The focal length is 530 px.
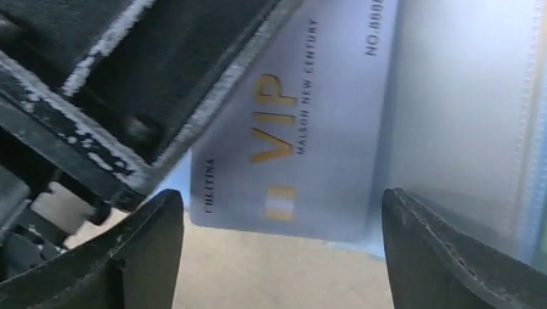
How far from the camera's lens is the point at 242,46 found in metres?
0.104

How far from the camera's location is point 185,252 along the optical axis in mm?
231

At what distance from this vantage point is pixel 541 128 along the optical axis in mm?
131

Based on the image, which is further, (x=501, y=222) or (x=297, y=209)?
(x=297, y=209)

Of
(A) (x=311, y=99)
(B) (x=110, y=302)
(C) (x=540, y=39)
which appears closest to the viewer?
(B) (x=110, y=302)

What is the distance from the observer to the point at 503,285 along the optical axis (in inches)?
3.15

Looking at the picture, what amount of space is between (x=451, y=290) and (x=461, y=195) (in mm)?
63

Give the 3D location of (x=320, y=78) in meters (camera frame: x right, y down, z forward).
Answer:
(0.013, -0.021, 0.148)

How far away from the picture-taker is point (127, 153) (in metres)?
0.095

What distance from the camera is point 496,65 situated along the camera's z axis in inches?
5.19

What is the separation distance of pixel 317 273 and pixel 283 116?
6.6 centimetres

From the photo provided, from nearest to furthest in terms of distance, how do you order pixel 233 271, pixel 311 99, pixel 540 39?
1. pixel 540 39
2. pixel 311 99
3. pixel 233 271

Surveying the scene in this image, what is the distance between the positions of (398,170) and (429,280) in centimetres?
5.7

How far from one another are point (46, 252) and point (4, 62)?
0.240m

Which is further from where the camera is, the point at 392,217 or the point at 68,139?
the point at 392,217

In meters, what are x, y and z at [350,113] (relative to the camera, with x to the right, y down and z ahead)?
(0.022, -0.012, 0.149)

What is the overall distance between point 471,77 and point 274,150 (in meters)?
0.058

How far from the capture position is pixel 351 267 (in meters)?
0.180

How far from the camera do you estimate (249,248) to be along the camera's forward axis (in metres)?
0.207

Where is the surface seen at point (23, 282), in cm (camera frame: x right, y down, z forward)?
(-4.0, 2.0, 8.5)

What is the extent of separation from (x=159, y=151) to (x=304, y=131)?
6.2 centimetres

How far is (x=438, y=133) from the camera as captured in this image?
14.6 cm

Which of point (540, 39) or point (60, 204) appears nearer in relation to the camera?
point (60, 204)
